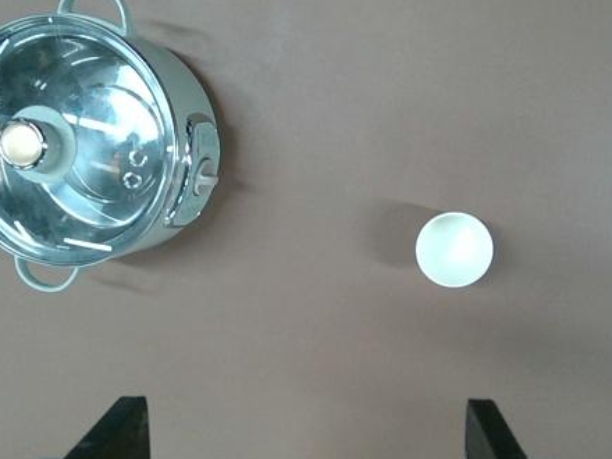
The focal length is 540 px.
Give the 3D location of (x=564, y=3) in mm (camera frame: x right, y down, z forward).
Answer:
(281, -247, 565)

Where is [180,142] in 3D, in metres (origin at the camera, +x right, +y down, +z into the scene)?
(-0.120, -0.083, 0.524)

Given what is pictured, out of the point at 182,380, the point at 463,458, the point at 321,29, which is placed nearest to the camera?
the point at 321,29

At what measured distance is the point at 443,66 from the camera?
0.594 meters

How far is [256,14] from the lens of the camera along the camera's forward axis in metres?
0.619

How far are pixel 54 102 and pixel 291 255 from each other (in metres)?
0.309

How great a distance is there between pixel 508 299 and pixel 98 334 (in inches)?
20.21

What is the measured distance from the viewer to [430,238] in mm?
556

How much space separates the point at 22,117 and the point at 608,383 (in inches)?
26.67

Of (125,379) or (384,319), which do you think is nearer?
(384,319)

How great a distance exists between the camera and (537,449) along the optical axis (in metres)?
0.638

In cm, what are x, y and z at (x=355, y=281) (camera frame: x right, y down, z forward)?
(6.0, 6.2, 64.5)

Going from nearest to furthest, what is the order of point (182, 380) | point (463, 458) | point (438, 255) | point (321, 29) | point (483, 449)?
1. point (483, 449)
2. point (438, 255)
3. point (321, 29)
4. point (463, 458)
5. point (182, 380)

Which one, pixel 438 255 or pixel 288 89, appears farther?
pixel 288 89

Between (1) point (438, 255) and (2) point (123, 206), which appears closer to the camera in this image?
(1) point (438, 255)

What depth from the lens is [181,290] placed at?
26.81 inches

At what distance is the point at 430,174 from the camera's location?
0.614 m

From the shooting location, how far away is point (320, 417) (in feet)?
2.218

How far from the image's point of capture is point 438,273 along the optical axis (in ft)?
1.809

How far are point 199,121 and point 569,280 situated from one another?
0.449 m

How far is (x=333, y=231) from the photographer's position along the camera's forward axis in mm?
641

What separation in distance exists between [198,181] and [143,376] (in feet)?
0.975

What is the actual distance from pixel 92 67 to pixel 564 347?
2.025 feet
